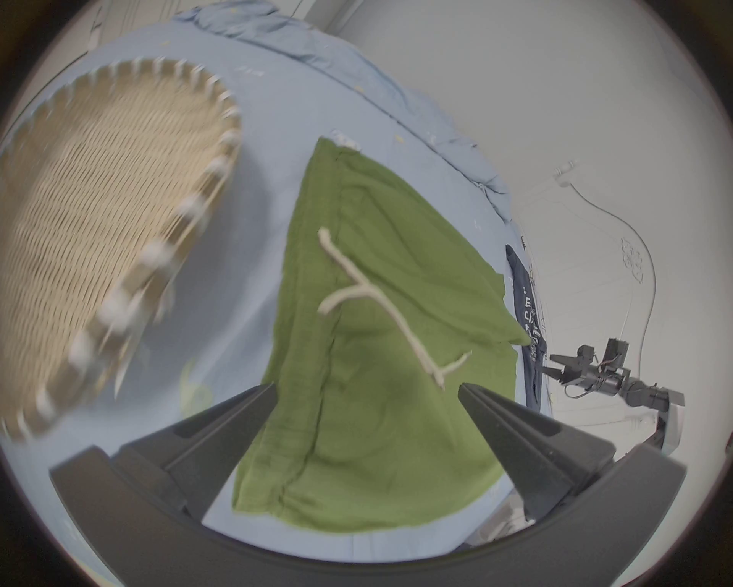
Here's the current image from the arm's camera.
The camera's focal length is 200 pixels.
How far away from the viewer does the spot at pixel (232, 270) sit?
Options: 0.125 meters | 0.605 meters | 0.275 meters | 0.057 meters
0.125 meters
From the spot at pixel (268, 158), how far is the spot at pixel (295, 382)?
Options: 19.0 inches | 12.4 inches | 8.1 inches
8.1 inches
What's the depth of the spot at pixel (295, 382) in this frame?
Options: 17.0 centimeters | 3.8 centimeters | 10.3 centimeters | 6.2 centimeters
10.3 centimeters
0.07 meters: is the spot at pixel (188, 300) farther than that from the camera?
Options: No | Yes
Yes
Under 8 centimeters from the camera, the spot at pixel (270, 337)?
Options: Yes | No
No
